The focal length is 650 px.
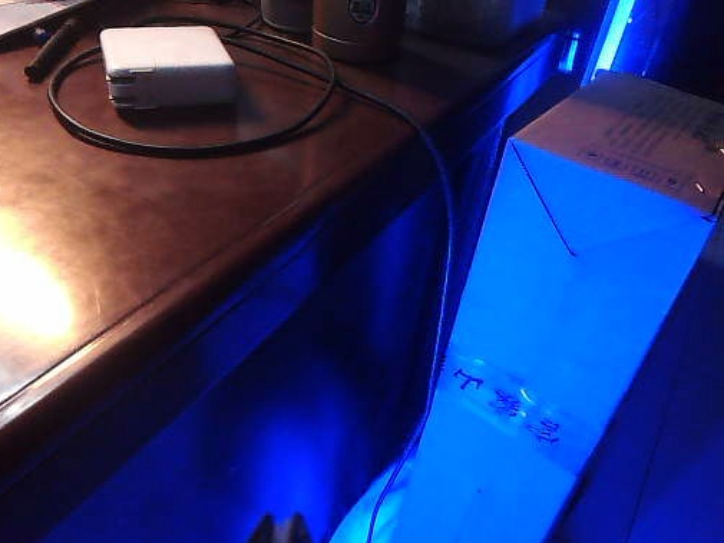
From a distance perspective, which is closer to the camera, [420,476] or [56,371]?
[56,371]

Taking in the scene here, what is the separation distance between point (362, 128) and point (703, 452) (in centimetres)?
113.4

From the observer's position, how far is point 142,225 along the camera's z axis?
316 millimetres

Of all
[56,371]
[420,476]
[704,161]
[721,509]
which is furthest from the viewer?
[721,509]

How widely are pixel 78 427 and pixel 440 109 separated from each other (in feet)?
1.071

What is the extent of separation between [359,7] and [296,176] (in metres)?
0.195

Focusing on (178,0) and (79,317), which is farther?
(178,0)

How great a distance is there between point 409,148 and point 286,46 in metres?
0.179

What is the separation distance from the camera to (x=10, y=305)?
0.864 ft

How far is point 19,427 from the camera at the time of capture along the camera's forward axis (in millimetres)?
221

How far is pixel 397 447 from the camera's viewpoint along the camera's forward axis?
99.3cm

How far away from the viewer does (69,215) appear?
31.6cm

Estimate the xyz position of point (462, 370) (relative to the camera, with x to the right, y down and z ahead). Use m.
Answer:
(0.072, 0.071, 0.471)

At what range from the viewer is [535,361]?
1.412 ft

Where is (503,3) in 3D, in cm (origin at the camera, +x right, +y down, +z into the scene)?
(11.9, -22.6, 55.6)

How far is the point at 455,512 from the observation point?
0.553 m

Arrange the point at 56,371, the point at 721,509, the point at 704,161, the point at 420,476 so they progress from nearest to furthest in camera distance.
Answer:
the point at 56,371 < the point at 704,161 < the point at 420,476 < the point at 721,509

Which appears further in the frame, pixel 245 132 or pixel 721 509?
pixel 721 509

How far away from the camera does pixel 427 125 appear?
0.443 m

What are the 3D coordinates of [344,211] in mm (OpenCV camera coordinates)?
(-10, -34, 367)

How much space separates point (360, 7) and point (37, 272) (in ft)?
1.061

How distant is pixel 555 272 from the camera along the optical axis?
391 millimetres
